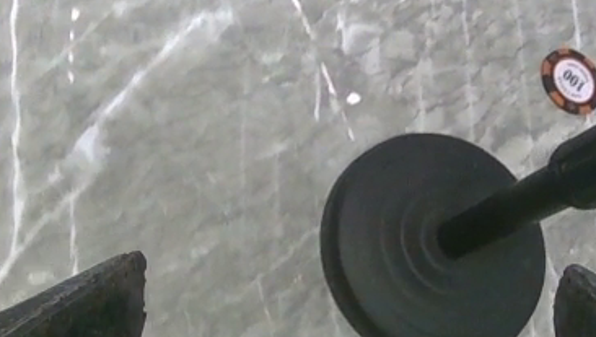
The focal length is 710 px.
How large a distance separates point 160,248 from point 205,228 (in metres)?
0.020

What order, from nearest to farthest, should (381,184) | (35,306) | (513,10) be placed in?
(35,306) → (381,184) → (513,10)

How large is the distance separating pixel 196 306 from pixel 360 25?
0.161 metres

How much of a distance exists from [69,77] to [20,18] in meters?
0.032

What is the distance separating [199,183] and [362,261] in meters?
0.077

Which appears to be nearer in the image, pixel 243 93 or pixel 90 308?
pixel 90 308

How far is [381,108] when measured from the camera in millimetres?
342

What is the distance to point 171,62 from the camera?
0.320 metres

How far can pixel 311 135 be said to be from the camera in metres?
0.327

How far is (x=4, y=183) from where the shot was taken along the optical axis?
0.932 ft

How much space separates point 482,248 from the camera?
0.312 meters

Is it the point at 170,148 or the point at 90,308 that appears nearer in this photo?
the point at 90,308

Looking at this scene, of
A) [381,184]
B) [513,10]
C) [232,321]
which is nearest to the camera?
[232,321]

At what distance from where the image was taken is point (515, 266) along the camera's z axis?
0.316 metres

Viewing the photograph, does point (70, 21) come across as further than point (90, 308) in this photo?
Yes

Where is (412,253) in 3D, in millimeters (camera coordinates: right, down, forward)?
(51, 37, 302)

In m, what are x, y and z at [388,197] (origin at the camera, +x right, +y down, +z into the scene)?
(0.041, 0.013, 0.309)

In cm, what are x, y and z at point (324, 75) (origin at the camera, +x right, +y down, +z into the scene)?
(1.4, -4.4, 33.9)

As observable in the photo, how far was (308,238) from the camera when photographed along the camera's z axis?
0.310 m

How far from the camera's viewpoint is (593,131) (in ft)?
0.684

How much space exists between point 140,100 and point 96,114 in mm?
19

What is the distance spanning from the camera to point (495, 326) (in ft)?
0.998

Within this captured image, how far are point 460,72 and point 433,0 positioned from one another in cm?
4.3
